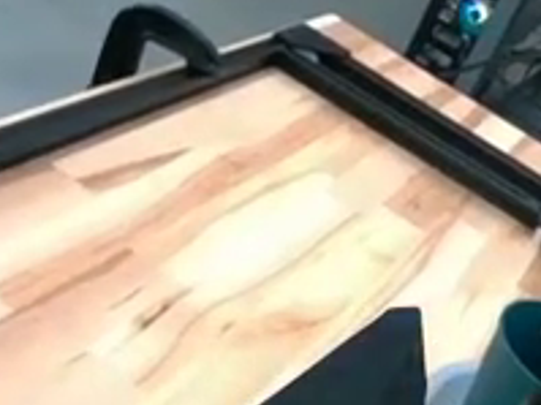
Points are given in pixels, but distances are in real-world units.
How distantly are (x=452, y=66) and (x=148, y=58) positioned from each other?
2048 millimetres

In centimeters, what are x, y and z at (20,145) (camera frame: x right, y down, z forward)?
(-15.9, -3.8, 64.0)

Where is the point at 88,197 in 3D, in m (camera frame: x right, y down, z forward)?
(-0.116, -0.004, 0.634)

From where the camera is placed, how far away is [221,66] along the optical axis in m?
0.811

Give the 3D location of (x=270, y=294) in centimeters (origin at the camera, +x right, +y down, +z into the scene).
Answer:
(0.3, 6.2, 61.1)

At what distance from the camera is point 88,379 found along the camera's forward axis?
20.09 inches

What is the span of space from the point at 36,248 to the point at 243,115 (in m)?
0.259

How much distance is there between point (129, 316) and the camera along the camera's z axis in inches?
21.91

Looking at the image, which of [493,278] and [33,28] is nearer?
[493,278]

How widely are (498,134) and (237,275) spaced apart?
1.374ft

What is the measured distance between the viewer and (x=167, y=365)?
1.749ft

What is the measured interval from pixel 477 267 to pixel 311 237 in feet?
0.477

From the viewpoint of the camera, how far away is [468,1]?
271.1cm

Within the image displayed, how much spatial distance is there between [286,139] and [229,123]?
0.050 m

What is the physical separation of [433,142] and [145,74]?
27.2cm

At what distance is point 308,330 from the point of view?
592mm

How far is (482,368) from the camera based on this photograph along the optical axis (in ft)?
1.617

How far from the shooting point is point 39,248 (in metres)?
0.578

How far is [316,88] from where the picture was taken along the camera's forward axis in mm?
871

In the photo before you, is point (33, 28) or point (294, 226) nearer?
point (294, 226)
